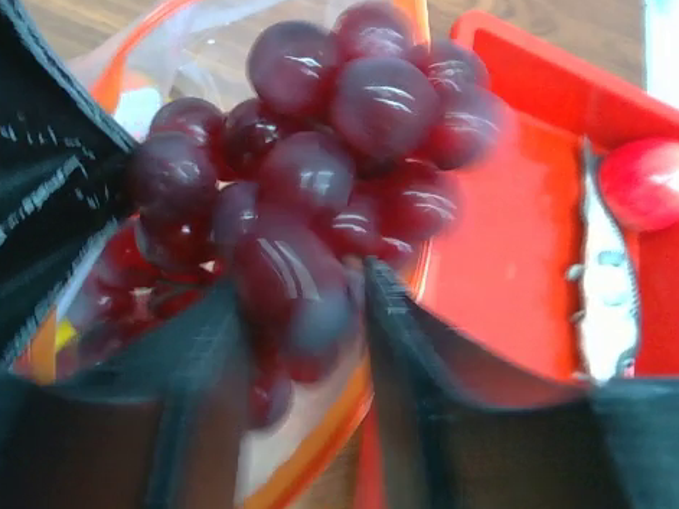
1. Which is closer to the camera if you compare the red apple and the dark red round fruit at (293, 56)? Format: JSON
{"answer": "dark red round fruit"}
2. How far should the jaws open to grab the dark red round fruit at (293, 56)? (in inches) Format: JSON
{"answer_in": 0.8}
